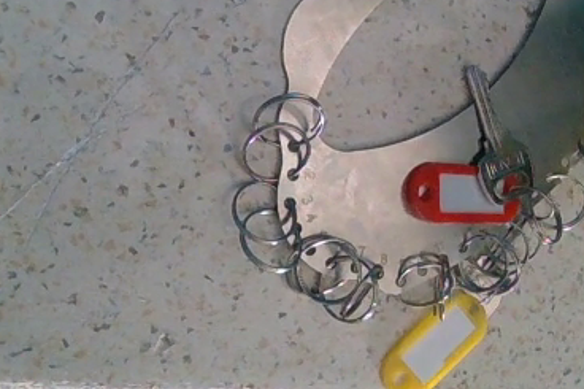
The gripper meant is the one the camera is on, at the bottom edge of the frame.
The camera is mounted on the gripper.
the yellow tag at 430,351 lateral offset relative to the gripper: Right by 5.2 cm
forward TCP travel left to the red tag at 440,192: 13.0 cm
the silver key at 503,161 offset left or right of the fingertips: Right by 8.1 cm
the red tag at 440,192 side relative to gripper (left/right): Right
